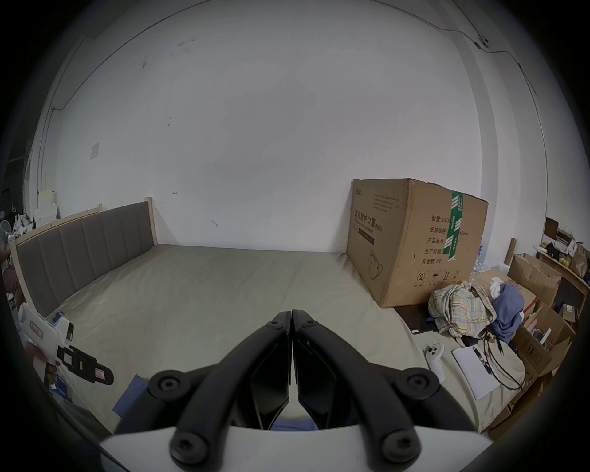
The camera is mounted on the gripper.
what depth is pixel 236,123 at Approx. 37.3 inches
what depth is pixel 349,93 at Approx. 34.3 inches
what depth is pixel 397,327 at Approx. 19.3 inches
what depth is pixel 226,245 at Approx. 46.7 inches
